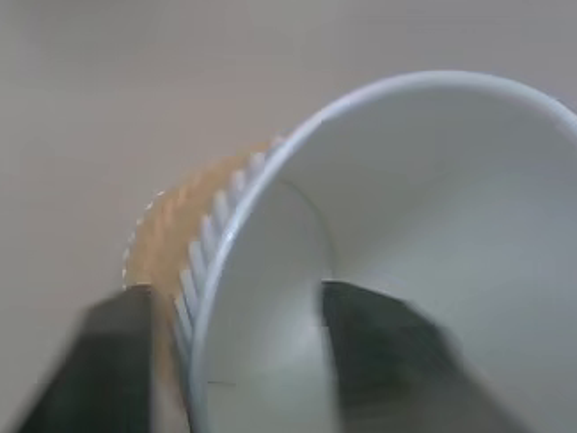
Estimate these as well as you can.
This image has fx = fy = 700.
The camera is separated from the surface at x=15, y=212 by 14.5 centimetres.
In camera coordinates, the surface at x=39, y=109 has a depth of 14.7 centimetres.
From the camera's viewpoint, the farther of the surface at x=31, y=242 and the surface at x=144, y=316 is the surface at x=31, y=242.
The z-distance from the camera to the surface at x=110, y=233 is 15.4 centimetres.
